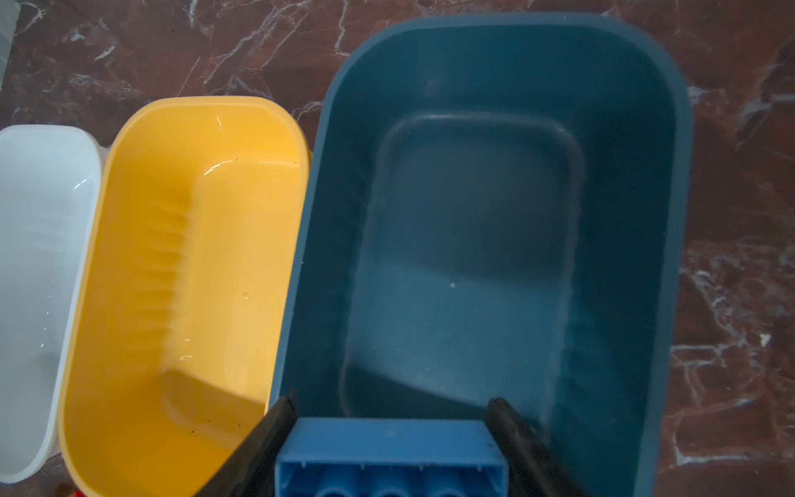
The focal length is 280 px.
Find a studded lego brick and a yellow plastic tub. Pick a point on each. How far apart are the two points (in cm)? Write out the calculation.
Studded lego brick: pixel (389, 456), depth ≈ 7.9 cm
Yellow plastic tub: pixel (240, 258), depth ≈ 23.6 cm
Gap across the image ≈ 13.3 cm
Depth gap = 23.6 − 7.9 = 15.7 cm
Distance = √(gap across the image² + depth gap²) = √(13.3² + 15.7²) = 20.6 cm
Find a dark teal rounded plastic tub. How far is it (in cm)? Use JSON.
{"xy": [681, 180], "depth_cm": 11.0}
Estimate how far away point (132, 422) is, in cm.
21.5
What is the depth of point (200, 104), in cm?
18.0
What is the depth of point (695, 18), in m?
0.17
